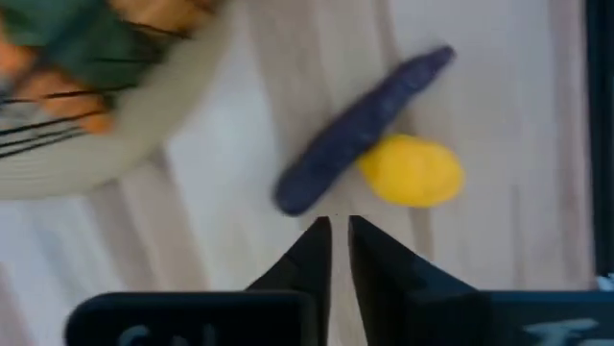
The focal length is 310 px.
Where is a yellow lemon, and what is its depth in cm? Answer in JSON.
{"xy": [413, 169], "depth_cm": 20.4}
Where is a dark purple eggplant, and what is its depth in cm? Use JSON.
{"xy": [350, 135], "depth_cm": 20.9}
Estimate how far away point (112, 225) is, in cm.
25.8
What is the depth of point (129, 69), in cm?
19.3
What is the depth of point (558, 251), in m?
0.257
